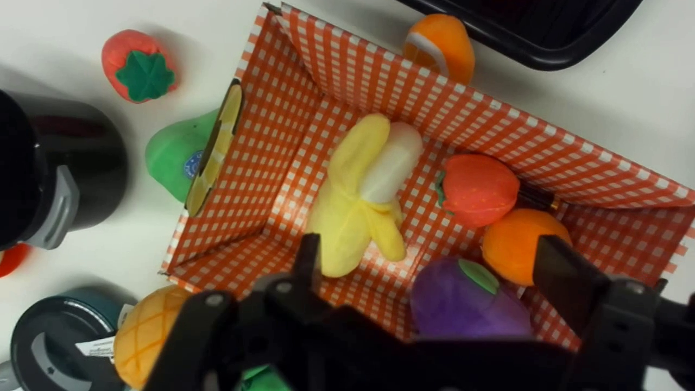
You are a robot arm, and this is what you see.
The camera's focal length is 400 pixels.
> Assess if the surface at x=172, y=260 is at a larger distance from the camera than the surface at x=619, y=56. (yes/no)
no
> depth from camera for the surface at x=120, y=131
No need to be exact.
353 mm
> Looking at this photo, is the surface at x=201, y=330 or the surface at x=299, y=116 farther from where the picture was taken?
the surface at x=299, y=116
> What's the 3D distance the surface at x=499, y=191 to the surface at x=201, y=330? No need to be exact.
214 mm
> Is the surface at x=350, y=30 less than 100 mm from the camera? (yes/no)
no
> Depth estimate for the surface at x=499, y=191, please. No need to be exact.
259 mm
